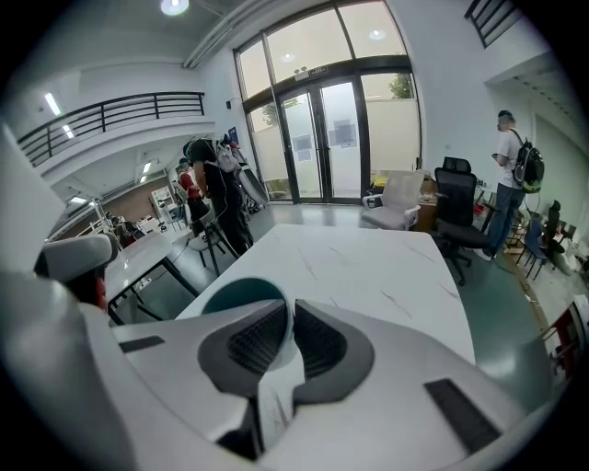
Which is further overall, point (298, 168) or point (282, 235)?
point (298, 168)

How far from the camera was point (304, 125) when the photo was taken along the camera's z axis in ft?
7.917

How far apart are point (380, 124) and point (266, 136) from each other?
2458mm

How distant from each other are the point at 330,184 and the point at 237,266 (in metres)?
2.750

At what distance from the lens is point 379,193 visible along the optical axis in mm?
2066

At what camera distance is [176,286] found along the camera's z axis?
147.9 centimetres

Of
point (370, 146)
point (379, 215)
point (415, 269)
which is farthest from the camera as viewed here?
point (370, 146)

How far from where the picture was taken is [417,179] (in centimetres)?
112.0

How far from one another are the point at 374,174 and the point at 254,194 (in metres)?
2.255

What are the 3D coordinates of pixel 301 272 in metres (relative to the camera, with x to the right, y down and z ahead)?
(0.027, 0.123, 0.408)

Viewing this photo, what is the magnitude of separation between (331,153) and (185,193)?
2.894 meters

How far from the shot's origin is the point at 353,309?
0.274 m

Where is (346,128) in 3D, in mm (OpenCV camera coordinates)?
(985, -1894, 2094)

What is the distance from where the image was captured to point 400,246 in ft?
1.338

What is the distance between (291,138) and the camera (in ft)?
8.804

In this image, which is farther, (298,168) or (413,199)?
(298,168)

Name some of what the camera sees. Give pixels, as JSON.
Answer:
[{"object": "teal dish", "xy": [235, 297]}]

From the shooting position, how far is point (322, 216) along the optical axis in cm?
256.3
